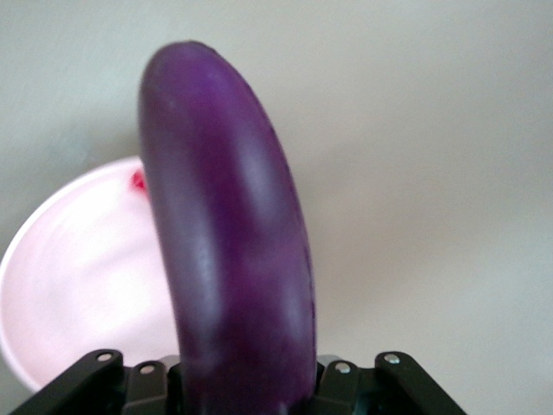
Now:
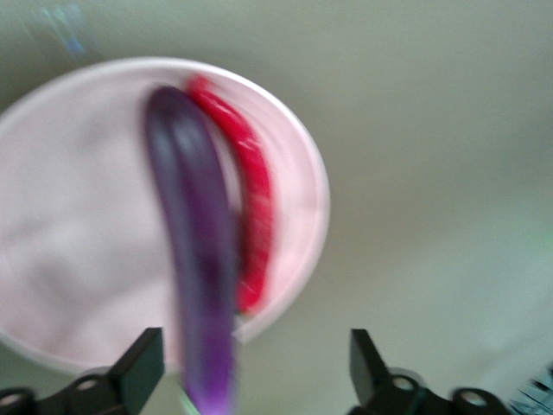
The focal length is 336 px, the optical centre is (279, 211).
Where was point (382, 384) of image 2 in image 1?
on the gripper
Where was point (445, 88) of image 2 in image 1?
[411, 127]
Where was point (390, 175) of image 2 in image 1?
[375, 212]
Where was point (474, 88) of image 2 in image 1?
[443, 121]
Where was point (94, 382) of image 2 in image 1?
on the gripper
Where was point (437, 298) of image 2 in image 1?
[463, 328]
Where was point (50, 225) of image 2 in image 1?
[72, 290]
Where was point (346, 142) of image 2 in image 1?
[322, 189]
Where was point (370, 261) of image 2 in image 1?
[373, 296]
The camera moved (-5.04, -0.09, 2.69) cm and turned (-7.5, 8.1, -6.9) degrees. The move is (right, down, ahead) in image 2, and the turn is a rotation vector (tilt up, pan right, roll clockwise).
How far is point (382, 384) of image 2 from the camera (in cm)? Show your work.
Match in image 1: it moves with the camera, so can't triangulate
Estimated depth ≈ 10.8 cm
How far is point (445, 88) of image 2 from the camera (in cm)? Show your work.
Match in image 1: (411, 127)
Lens distortion: small
Corrected for the turn = (411, 127) rotated by (7.5, -8.1, 6.9) degrees = (374, 97)
Disparity in x = 374 − 445 = -71 px
Pixels from centre = 374 − 279 = 95 px
Depth = (focal length × move right − pixels from centre × move ahead) ÷ disparity = (336 × (-5.04) − 95 × 2.69) ÷ (-71) = (-1693.44 − 255.55) ÷ (-71) = -1948.99 ÷ (-71) = 27.5 cm
